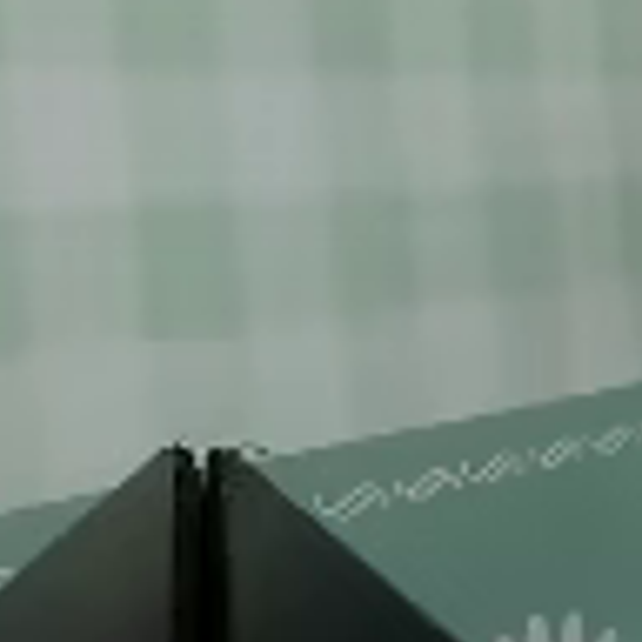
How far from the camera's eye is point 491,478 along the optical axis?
21.79 inches

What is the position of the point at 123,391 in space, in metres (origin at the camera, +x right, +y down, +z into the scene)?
(-0.055, 0.020, 0.446)

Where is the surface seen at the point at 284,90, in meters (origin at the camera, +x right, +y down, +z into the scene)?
(-0.011, -0.072, 0.498)

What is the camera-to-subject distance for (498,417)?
55.9 cm

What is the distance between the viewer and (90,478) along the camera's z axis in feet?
1.429

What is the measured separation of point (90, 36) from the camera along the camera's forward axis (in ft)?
1.464

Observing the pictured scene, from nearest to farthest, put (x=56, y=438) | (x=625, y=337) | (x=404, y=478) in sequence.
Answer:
(x=56, y=438) → (x=404, y=478) → (x=625, y=337)

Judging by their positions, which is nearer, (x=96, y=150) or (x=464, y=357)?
(x=96, y=150)

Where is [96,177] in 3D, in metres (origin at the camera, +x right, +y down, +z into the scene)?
(-0.062, -0.040, 0.444)

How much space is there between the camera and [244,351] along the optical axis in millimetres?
479

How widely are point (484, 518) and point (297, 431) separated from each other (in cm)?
9.1

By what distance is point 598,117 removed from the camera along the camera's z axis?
61.5cm

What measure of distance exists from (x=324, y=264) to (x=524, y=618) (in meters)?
0.148

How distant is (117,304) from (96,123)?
0.051 metres

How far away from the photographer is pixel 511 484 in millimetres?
560

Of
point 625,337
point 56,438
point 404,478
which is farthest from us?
point 625,337

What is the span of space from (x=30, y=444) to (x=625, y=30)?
1.053 feet

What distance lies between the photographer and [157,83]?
0.463 metres

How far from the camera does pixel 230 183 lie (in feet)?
1.573

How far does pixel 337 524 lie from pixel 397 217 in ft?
0.340

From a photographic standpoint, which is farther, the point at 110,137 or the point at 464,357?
the point at 464,357

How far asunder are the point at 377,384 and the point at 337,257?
4.3 cm
